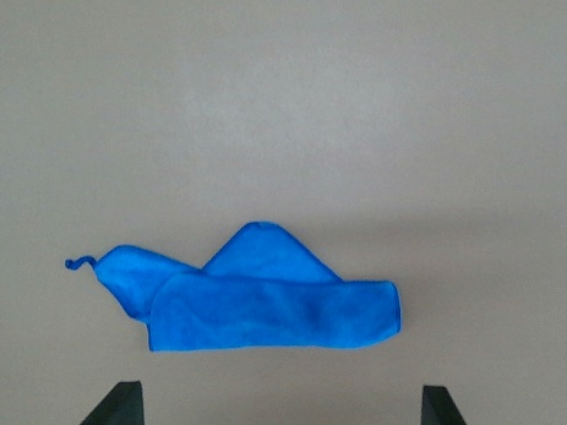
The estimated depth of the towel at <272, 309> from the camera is fifty-four centimetres.
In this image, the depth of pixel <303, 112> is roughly fifty-three centimetres.
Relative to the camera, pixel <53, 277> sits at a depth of fifty-seven centimetres.
